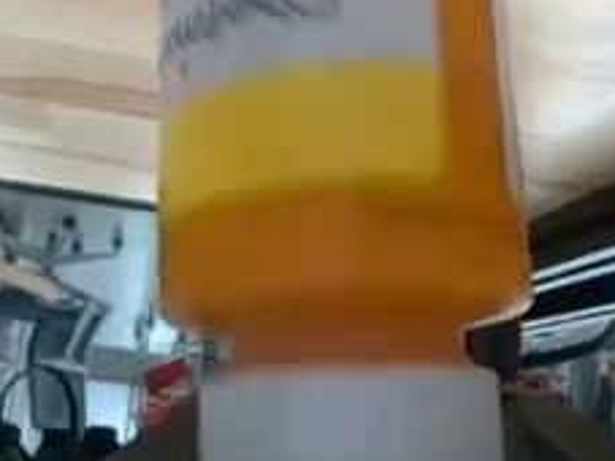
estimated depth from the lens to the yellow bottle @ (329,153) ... 8.5 cm
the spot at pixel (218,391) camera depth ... 8.7 cm
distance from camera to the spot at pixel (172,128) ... 9.5 cm
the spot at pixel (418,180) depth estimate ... 8.5 cm
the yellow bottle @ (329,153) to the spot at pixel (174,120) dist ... 2.0 cm
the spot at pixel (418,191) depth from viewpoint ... 8.5 cm
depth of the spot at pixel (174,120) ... 9.5 cm
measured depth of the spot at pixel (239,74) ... 8.9 cm
